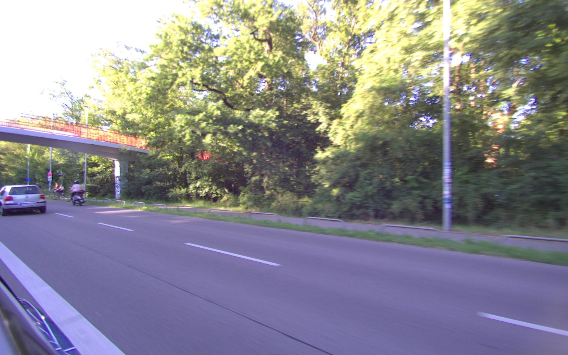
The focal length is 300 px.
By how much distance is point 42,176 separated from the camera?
51949 mm

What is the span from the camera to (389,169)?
11.7 m

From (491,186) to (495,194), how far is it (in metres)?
0.94

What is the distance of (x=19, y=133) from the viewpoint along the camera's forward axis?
906 inches

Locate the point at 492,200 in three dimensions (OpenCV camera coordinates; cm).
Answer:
(794, 87, 1099)

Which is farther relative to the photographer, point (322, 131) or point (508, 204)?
point (322, 131)

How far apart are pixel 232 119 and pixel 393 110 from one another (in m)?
7.74

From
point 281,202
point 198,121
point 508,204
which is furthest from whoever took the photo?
point 281,202

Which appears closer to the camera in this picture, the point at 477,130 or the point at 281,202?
the point at 477,130

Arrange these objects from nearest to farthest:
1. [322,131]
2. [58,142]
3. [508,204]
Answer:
[508,204] → [322,131] → [58,142]

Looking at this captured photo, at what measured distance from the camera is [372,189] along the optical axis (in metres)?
11.5

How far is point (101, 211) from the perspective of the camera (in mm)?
15489

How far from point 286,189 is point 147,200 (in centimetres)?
1657

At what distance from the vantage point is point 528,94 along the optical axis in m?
12.7

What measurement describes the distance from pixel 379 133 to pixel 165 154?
2055 centimetres

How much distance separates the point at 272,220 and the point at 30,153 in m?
65.2

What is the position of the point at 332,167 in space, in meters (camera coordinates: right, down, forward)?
(2.51, -0.41, 14.10)

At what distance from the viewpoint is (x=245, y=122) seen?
49.5 feet

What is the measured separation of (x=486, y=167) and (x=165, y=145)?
72.0ft

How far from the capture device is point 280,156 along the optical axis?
678 inches

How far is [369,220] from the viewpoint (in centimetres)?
1205

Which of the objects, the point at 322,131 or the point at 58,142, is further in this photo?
the point at 58,142

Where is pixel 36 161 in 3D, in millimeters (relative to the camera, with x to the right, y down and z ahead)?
(-46424, -2851, 56463)
